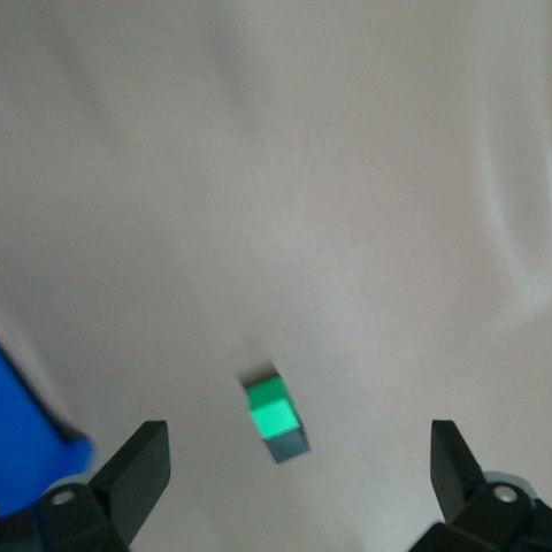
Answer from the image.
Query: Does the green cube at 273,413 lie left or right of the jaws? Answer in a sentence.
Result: The green cube at 273,413 lies to the gripper's left.
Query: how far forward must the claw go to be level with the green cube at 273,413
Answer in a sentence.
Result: Looking down the gripper's axis, the fingertips are behind the green cube at 273,413 by 22.4 cm.
